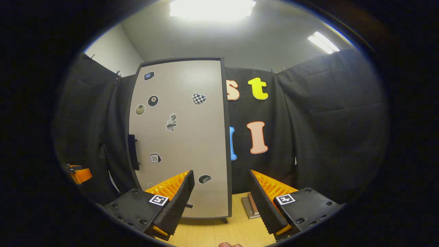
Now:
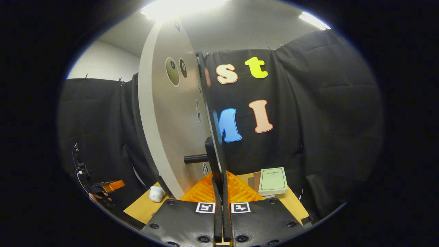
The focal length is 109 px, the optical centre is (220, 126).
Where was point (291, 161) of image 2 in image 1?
hidden
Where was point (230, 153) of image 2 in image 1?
hidden
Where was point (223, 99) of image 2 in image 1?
hidden
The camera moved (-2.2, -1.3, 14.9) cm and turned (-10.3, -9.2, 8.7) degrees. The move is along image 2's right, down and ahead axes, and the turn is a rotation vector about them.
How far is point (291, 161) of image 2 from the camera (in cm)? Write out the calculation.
Same point in image 1: hidden, so can't triangulate
Depth ≈ 85.3 cm
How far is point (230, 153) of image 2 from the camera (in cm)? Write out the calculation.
Same point in image 1: hidden, so can't triangulate
Depth ≈ 93.4 cm
